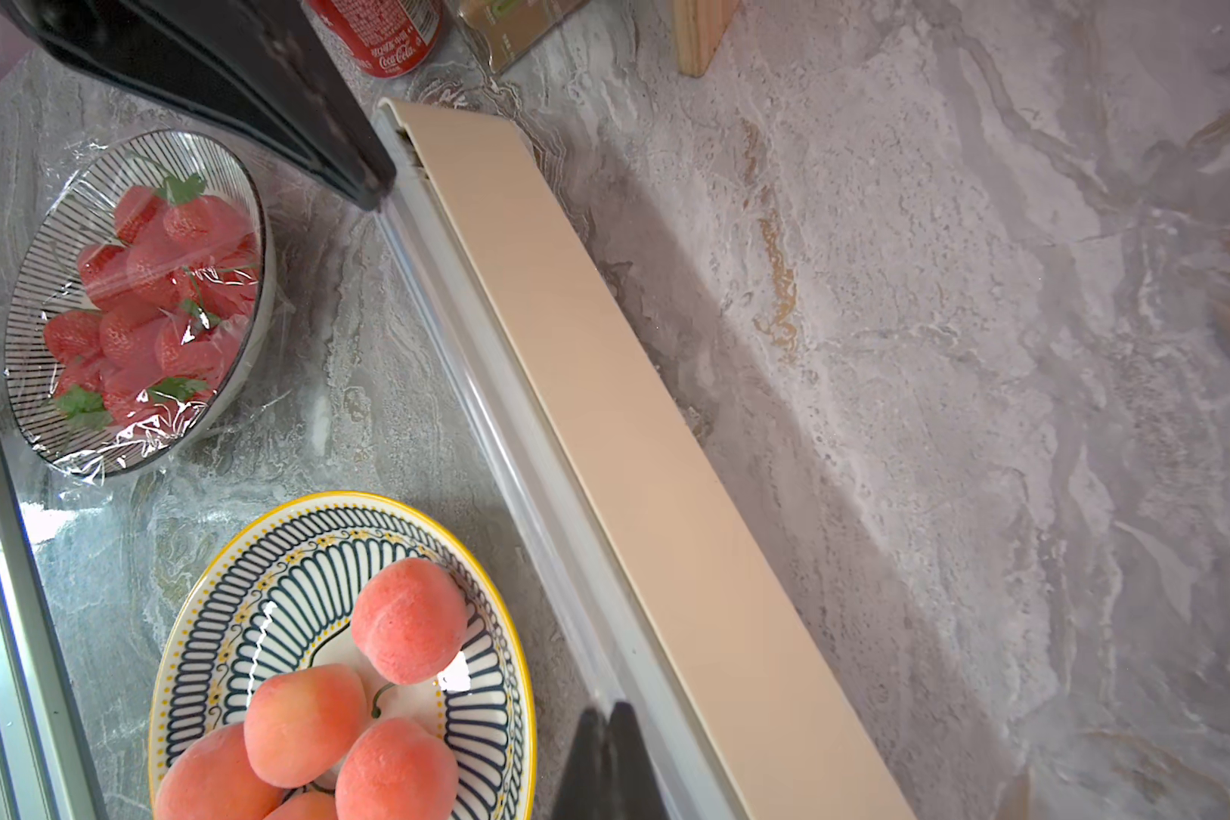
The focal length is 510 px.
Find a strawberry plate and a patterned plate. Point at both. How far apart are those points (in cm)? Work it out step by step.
Strawberry plate: pixel (143, 285), depth ≈ 28.5 cm
Patterned plate: pixel (264, 618), depth ≈ 27.8 cm
Difference in the image plane ≈ 18.7 cm
Depth difference = 28.5 - 27.8 = 0.7 cm
Total distance = sqrt(difference in the image plane^2 + depth difference^2) = sqrt(18.7^2 + 0.7^2) = 18.7 cm
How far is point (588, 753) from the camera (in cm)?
8.1
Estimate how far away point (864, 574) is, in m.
0.22
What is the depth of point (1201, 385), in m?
0.20
